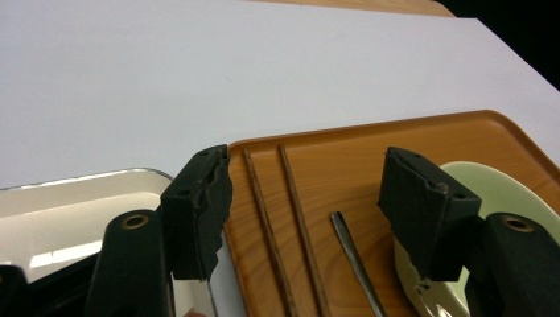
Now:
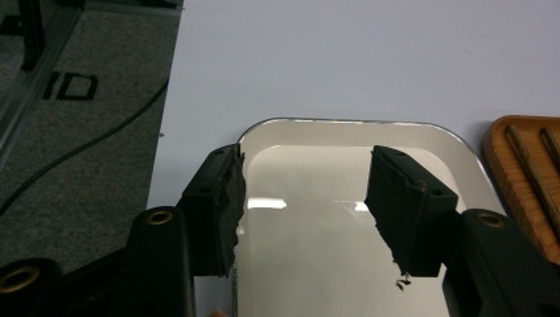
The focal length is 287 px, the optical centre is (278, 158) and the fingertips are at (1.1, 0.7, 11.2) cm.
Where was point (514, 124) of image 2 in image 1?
[247, 148]
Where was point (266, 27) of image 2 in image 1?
out of view
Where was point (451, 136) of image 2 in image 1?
[156, 175]
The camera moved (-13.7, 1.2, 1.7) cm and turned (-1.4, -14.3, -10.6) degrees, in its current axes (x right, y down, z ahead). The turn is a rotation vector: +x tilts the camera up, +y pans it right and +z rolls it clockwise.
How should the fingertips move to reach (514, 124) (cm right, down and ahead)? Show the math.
Same point in image 1: (247, 148)
Lens distortion: small
Corrected for the turn = (247, 148) rotated by (1.4, 14.3, 10.6) degrees = (322, 142)
Disparity in x = 322 - 514 = -192 px
Pixels from centre = 322 - 278 = 44 px
Depth = (focal length * move right - pixels from centre * move ahead) / disparity = (287 * (-13.7) - 44 * 1.7) / (-192) = (-3931.9 - 74.8) / (-192) = -4006.7 / (-192) = 20.9 cm
Right of the camera ≈ 17.4 cm
Down from the camera ≈ -2.4 cm
From the fingertips = (right, down, depth) - fingertips = (17.4, -2.4, 20.9) - (1.1, 0.7, 11.2) = (16.3, -3.1, 9.7) cm
Between the fingers? no
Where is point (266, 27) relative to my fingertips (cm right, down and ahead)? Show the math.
Same point in image 1: out of view, so can't triangulate
Estimated depth ≈ 23.5 cm
Right of the camera = (x - centre x) * depth / focal length = (266 - 278) * 23.5 / 287 = -1.0 cm
Down from the camera = (y - centre y) * depth / focal length = (27 - 158) * 23.5 / 287 = -10.7 cm
From the fingertips = (right, down, depth) - fingertips = (-1.0, -10.7, 23.5) - (1.1, 0.7, 11.2) = (-2.1, -11.4, 12.3) cm
Between the fingers? no
